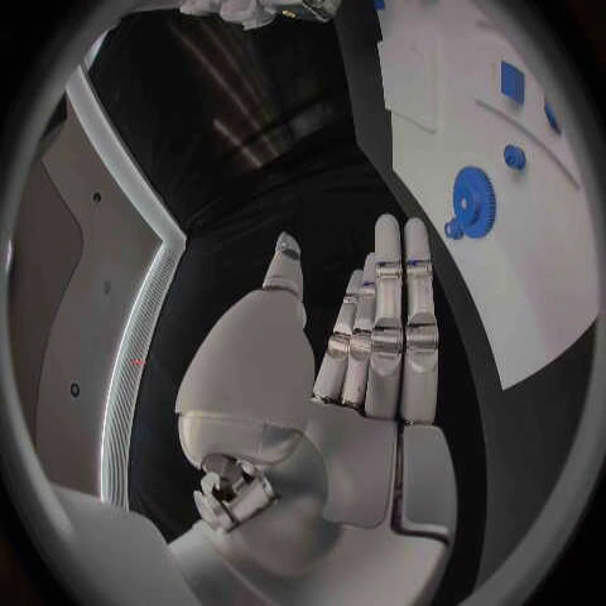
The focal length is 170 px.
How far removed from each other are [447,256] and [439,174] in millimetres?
87

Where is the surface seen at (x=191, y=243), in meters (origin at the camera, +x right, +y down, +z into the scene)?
(-1.230, -0.529, 1.601)

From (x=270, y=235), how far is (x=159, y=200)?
1462mm

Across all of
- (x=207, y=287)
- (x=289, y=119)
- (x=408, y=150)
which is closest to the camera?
(x=408, y=150)

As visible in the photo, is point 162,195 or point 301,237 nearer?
point 301,237

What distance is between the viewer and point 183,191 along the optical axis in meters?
1.27

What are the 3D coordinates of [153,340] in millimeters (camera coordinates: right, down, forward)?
(-1507, 292, 1322)

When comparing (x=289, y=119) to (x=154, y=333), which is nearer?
(x=289, y=119)

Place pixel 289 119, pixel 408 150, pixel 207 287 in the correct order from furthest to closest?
1. pixel 207 287
2. pixel 289 119
3. pixel 408 150

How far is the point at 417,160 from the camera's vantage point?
0.18 m

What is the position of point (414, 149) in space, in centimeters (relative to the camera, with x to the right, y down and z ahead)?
(15.4, -17.2, 17.3)

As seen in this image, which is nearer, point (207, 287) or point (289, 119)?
point (289, 119)

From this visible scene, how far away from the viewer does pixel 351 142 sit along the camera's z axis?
899 mm

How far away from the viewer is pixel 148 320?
133.3cm

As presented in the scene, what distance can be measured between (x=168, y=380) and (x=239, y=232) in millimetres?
1056

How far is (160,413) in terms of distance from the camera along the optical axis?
37.00 inches

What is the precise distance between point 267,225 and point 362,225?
24.64 inches

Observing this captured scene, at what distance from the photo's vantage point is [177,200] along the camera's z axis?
4.391ft

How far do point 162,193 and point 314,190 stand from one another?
61.44 inches

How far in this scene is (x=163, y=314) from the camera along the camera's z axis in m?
1.38

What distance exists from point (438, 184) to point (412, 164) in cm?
6.6

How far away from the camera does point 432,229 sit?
0.20m

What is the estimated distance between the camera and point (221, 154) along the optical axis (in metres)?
1.04
